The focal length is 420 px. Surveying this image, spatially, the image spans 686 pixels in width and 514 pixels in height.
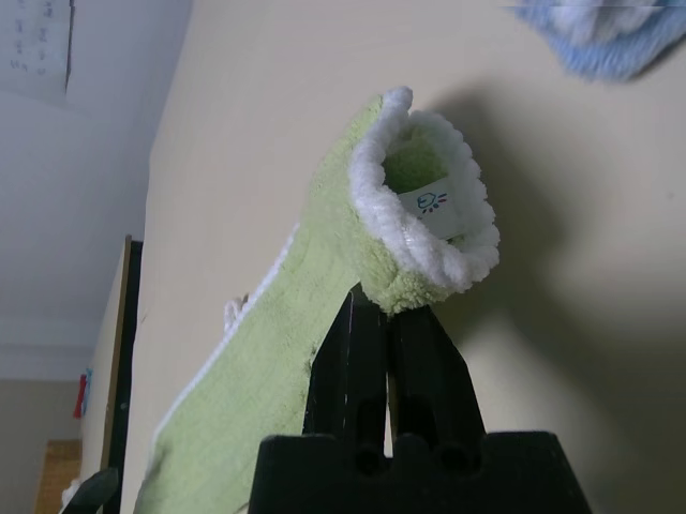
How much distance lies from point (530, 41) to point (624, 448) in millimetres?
126

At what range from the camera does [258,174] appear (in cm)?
37.2

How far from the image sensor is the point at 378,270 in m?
0.108

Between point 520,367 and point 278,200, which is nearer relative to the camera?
point 520,367

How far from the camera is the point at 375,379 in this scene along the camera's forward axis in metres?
0.083

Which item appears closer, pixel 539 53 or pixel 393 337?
pixel 393 337

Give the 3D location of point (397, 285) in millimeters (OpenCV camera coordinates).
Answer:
(15, 7, 104)

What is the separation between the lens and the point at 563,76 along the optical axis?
0.128 metres

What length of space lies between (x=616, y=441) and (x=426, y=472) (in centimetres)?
6.7

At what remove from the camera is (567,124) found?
0.407ft

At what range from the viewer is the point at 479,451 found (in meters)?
0.065

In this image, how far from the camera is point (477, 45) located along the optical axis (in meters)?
0.162

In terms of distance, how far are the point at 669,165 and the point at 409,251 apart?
0.065 metres

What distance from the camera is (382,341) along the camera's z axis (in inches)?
3.71

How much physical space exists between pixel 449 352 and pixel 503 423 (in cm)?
5.3

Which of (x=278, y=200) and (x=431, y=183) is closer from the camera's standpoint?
(x=431, y=183)

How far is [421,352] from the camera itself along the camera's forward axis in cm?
8.9

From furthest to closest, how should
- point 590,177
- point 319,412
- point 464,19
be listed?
point 464,19 > point 590,177 > point 319,412

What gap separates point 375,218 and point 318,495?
0.070 metres

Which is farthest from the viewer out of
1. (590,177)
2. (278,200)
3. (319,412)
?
(278,200)

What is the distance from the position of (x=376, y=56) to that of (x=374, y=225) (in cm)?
15.5

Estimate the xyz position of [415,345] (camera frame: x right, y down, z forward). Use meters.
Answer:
(0.017, 0.019, 0.091)

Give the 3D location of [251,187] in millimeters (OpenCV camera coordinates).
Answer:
(-79, -64, 384)
